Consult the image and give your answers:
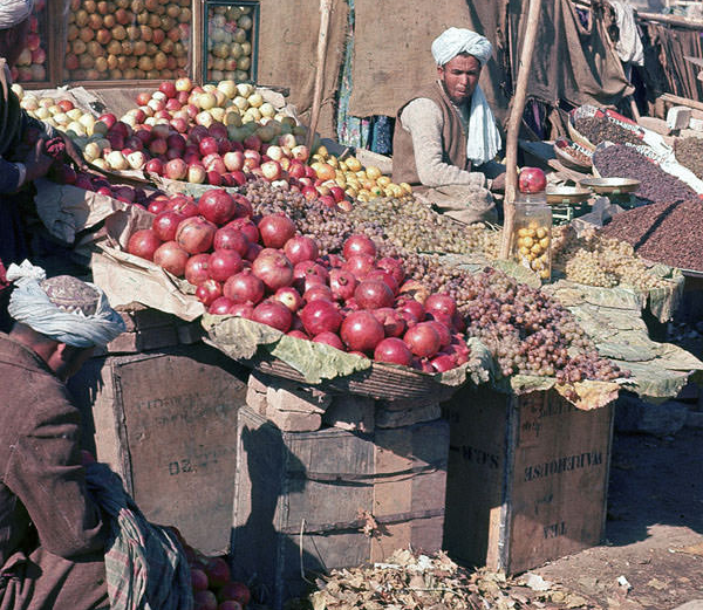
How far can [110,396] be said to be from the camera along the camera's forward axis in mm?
4057

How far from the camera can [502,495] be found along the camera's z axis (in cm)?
426

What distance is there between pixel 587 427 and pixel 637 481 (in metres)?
1.26

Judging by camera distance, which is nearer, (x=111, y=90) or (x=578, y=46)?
(x=111, y=90)

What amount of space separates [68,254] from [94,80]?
7.54ft

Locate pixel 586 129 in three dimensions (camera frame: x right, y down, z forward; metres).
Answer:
(1.75, -1.31, 8.30)

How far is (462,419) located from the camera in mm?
4354

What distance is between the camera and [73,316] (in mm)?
2858

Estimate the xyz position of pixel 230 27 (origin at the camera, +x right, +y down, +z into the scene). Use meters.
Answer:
(-0.75, -1.71, 6.78)

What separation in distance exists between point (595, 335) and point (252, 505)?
5.11 feet

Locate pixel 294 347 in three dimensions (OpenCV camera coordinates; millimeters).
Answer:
(-186, 137, 3662)

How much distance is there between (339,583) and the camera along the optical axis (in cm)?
388

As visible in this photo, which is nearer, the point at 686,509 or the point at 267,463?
the point at 267,463

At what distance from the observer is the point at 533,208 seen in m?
5.15

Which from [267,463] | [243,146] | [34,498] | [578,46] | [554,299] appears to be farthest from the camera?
[578,46]

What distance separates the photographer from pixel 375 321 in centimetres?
378

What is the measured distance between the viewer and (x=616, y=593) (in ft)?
14.2

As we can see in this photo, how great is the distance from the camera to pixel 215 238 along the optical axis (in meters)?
4.22

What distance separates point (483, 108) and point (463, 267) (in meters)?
1.42

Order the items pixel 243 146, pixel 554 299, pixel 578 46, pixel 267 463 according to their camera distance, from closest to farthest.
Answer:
1. pixel 267 463
2. pixel 554 299
3. pixel 243 146
4. pixel 578 46

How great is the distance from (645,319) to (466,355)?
6.00ft

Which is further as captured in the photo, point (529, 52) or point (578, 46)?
point (578, 46)

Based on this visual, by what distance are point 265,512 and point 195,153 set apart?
219 cm
